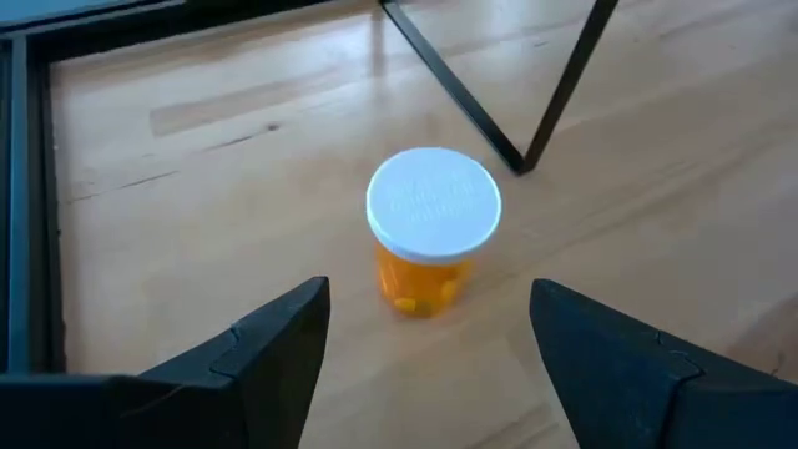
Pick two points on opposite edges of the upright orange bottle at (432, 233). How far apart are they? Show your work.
Physical span ≈ 3.8 cm
Edges: (367, 196), (469, 254)
Apparent span = √((469 − 367)² + (254 − 196)²) = 117 px
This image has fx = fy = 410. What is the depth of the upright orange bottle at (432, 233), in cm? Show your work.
Distance = focal length × physical span ÷ apparent span = 410 × 3.8 ÷ 117 = 13.3 cm
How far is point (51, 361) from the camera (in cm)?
15.5
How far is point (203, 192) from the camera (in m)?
0.206
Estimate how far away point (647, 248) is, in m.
0.203
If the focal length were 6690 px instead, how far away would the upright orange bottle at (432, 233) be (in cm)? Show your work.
Distance = focal length × physical span ÷ apparent span = 6690 × 3.8 ÷ 117 = 217.3 cm
